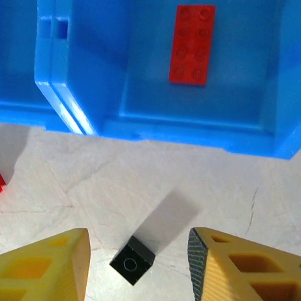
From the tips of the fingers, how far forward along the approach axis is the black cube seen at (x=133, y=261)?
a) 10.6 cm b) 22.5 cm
a)
